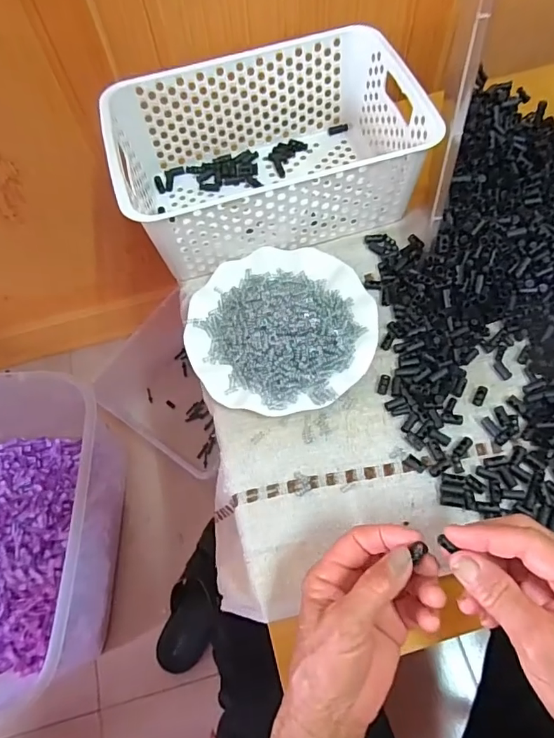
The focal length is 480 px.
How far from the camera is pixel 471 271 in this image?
0.46m

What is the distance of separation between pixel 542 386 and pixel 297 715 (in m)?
0.33

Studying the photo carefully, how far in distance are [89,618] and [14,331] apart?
0.58 metres

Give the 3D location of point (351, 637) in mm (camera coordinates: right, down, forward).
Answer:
(45, 164, 289)

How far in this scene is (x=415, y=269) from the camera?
478 mm

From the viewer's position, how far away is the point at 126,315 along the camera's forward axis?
1.02 metres

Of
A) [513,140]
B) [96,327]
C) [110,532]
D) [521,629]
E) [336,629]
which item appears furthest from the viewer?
[96,327]

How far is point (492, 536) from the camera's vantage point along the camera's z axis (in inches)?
11.31

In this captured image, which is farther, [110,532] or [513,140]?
[110,532]

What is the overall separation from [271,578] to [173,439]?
0.65 meters

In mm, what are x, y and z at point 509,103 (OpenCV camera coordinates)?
(234, -266, 477)

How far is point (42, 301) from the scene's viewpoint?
91.5 centimetres

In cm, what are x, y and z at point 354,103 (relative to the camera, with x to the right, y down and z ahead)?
(9.4, -32.2, 57.8)

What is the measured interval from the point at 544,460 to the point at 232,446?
0.891 ft

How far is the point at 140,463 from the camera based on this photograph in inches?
36.60

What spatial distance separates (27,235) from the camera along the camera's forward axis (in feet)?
2.48

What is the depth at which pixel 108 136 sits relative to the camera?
1.529 feet

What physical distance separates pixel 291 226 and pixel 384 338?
0.484ft

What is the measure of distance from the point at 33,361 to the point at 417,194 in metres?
0.92

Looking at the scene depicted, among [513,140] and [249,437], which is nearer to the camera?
[249,437]

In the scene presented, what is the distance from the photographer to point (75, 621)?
2.573ft

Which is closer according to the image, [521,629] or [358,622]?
[521,629]

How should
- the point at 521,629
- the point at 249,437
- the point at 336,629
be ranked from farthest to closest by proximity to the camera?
the point at 249,437, the point at 336,629, the point at 521,629
